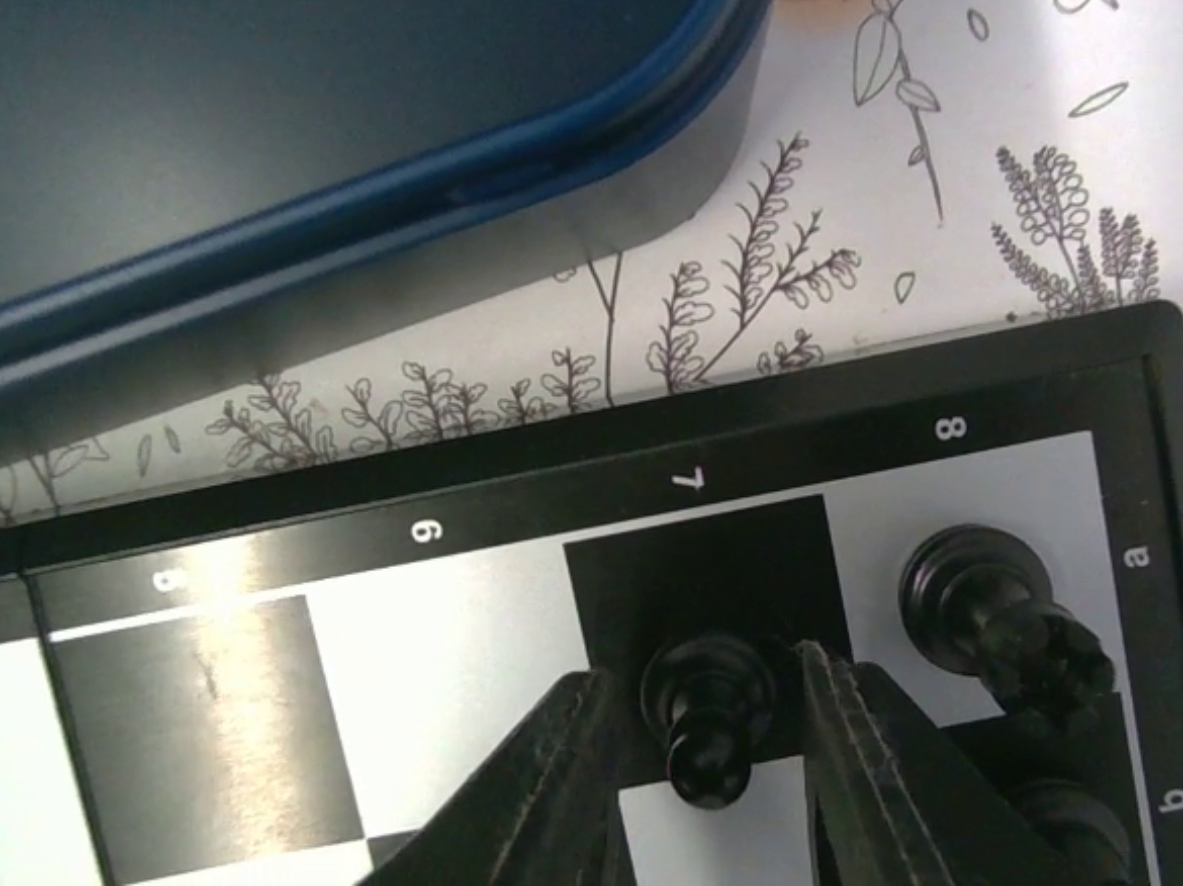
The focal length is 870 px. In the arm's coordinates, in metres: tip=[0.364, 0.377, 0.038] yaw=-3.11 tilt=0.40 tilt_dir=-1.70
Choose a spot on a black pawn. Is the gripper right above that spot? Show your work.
Black pawn: pixel (704, 678)
Spot straight below the gripper: (729, 717)
Error right in the picture ~ -0.002 m
Error up in the picture ~ 0.003 m
Picture right, in the arm's axes = (cos(yaw), sin(yaw)) = (cos(-3.11), sin(-3.11)) = (-1.000, -0.032)
Picture up, in the arm's axes = (-sin(yaw), cos(yaw)) = (0.032, -1.000)
Move = error right * picture right + error up * picture up = -0.002 * (-1.000, -0.032) + 0.003 * (0.032, -1.000) = (0.002, -0.003) m
Goal = tip + move = (0.364, 0.377) + (0.002, -0.003) = (0.366, 0.374) m
Distance to move = sqrt(0.002**2 + (-0.003)**2) = 0.004 m
Lined up (within 0.02 m)? 0.004 < 0.02, so yes
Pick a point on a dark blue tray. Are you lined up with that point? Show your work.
Dark blue tray: pixel (239, 136)
Spot straight below the gripper: (729, 717)
Error right in the picture ~ -0.063 m
Error up in the picture ~ 0.069 m
Picture right, in the arm's axes = (cos(yaw), sin(yaw)) = (cos(-3.11), sin(-3.11)) = (-1.000, -0.032)
Picture up, in the arm's axes = (-sin(yaw), cos(yaw)) = (0.032, -1.000)
Move = error right * picture right + error up * picture up = -0.063 * (-1.000, -0.032) + 0.069 * (0.032, -1.000) = (0.065, -0.067) m
Goal = tip + move = (0.364, 0.377) + (0.065, -0.067) = (0.429, 0.310) m
Distance to move = sqrt(0.065**2 + (-0.067)**2) = 0.093 m
Lined up (within 0.02 m)? 0.093 >= 0.02, so no
